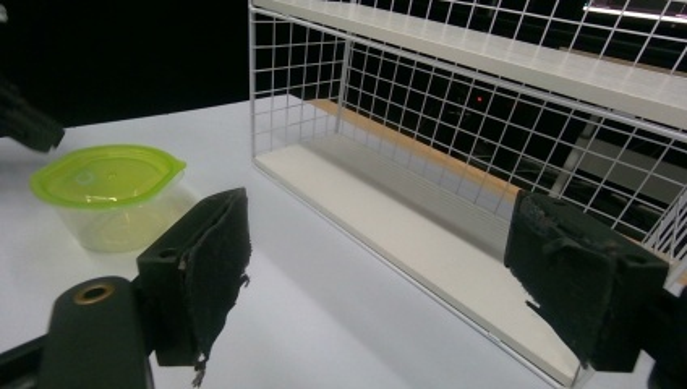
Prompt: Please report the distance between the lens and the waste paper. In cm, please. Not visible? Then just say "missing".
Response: missing

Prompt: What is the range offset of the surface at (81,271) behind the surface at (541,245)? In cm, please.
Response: Around 20.5 centimeters

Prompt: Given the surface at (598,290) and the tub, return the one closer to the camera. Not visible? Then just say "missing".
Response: The surface at (598,290)

